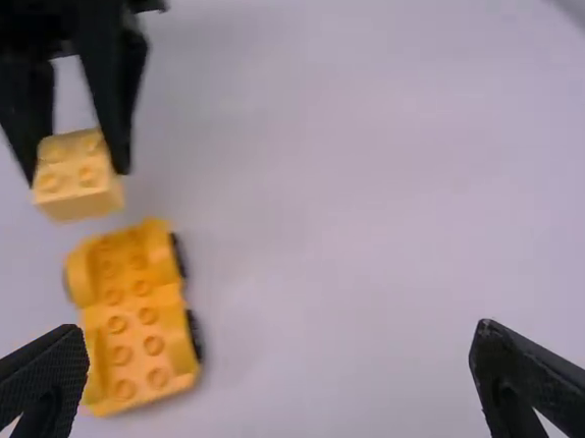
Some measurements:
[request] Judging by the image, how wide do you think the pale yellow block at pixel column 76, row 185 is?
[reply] 3.3 centimeters
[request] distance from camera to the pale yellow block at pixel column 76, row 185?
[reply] 16.8 centimeters
